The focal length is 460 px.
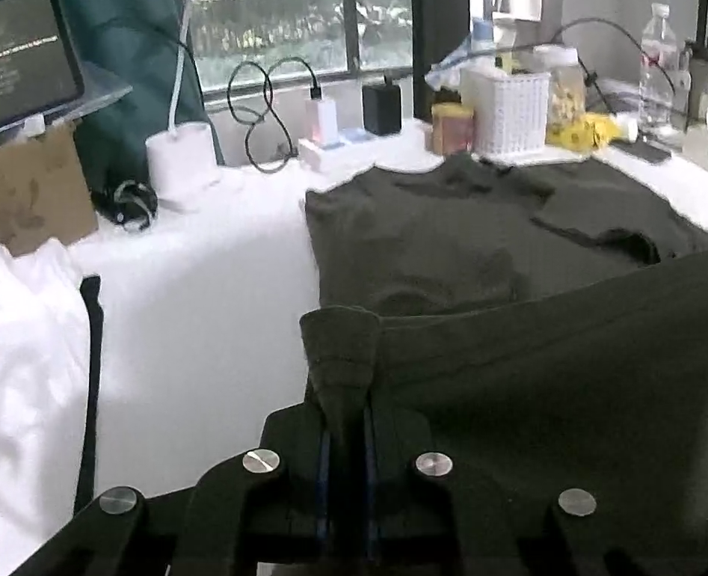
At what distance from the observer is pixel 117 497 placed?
6.6 cm

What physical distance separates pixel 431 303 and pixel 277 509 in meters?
0.265

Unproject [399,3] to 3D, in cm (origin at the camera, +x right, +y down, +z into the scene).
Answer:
(7.2, -43.7, 60.9)

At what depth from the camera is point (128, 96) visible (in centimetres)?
45.0

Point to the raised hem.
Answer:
(611,360)

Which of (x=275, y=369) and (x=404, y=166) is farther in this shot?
(x=404, y=166)

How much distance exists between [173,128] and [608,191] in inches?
19.65

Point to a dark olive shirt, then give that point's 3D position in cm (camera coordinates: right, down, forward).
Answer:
(469, 226), at (10.9, -5.7, 42.2)

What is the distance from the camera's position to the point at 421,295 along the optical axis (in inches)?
13.07

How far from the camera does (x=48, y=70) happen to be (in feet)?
1.121

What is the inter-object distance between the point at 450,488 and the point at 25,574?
70 millimetres

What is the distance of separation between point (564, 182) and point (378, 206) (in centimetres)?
20.9

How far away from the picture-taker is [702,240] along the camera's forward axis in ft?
1.165

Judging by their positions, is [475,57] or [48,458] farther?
[475,57]

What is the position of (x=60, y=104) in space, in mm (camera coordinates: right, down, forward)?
(-282, -171, 349)

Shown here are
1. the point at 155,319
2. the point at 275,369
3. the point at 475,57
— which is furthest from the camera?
the point at 475,57

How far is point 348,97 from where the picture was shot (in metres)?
0.593

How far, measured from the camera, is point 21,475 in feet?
0.640

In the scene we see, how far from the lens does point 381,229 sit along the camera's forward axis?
0.417m
